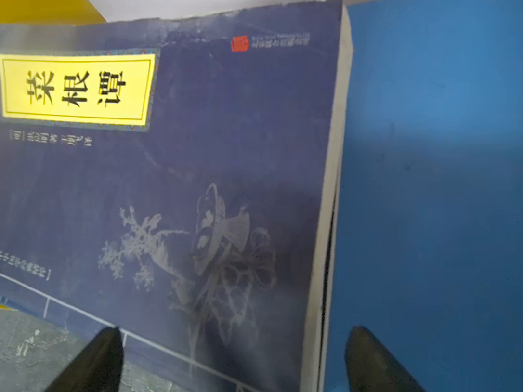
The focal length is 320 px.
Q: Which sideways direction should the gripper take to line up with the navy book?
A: Left
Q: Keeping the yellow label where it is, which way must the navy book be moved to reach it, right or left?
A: Left
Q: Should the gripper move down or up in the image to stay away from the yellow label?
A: Down
